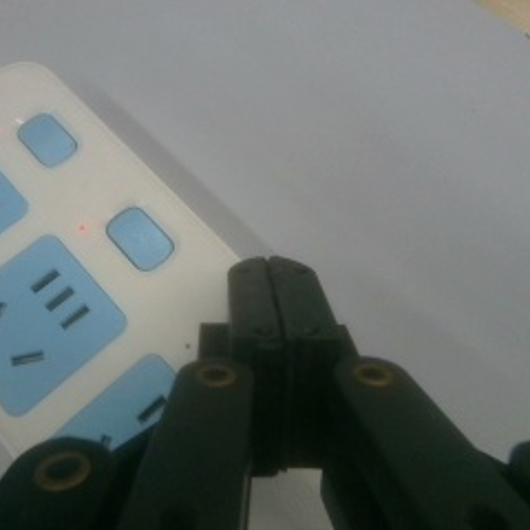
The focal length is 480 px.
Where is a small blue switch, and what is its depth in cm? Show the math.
Location: (45, 138)
Edges: (34, 151), (62, 127)
Span in the image = √((62 − 34)² + (151 − 127)²) = 37 px
Physical span ≈ 1.1 cm
Distance from the camera = focal length × physical span / span in the image = 480 × 1.1 / 37 = 14.3 cm
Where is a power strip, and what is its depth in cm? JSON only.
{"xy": [54, 266], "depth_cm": 12.2}
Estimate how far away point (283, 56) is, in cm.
18.6
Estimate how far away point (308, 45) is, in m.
0.188
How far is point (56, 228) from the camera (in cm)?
12.6
